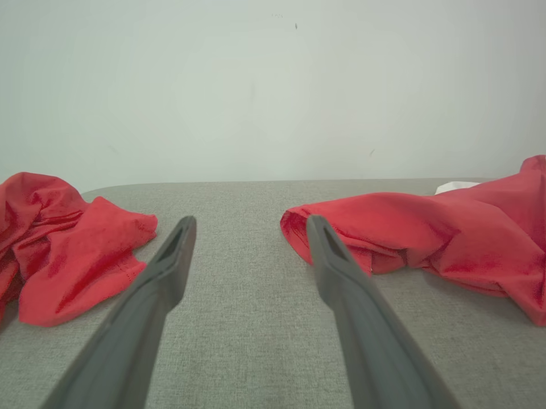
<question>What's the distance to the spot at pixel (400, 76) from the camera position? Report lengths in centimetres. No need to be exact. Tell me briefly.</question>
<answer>Measured from the camera, the spot at pixel (400, 76) is 60 centimetres away.</answer>
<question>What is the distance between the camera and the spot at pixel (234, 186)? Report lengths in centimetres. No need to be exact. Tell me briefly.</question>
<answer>The distance between the lens and the spot at pixel (234, 186) is 46 centimetres.</answer>
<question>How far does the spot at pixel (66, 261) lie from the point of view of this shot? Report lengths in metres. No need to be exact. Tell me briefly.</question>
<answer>The distance between the lens and the spot at pixel (66, 261) is 0.24 metres.</answer>
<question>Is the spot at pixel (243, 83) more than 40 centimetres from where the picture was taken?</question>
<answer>Yes.</answer>
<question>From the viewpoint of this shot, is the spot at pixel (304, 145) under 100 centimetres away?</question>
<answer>Yes.</answer>
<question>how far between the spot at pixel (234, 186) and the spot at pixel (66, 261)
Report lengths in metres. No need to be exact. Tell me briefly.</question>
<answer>The distance from the spot at pixel (234, 186) to the spot at pixel (66, 261) is 0.27 metres.</answer>
